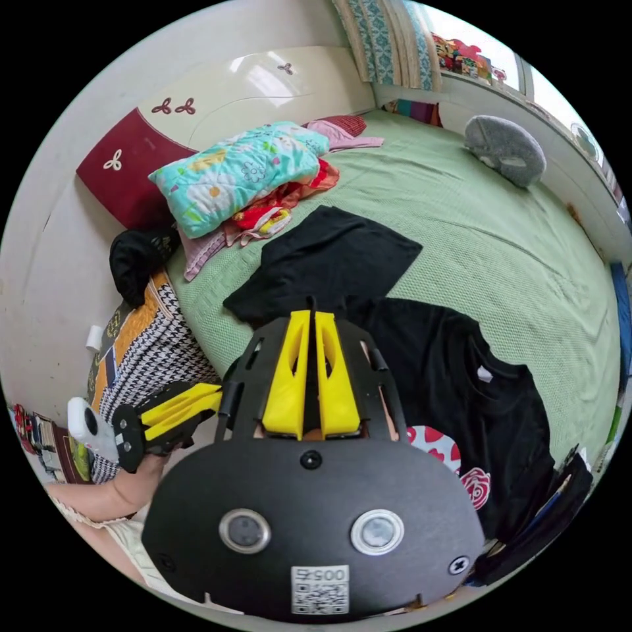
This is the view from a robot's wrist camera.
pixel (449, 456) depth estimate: 0.194 meters
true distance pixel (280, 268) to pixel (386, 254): 0.214 meters
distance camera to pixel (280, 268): 0.355 meters
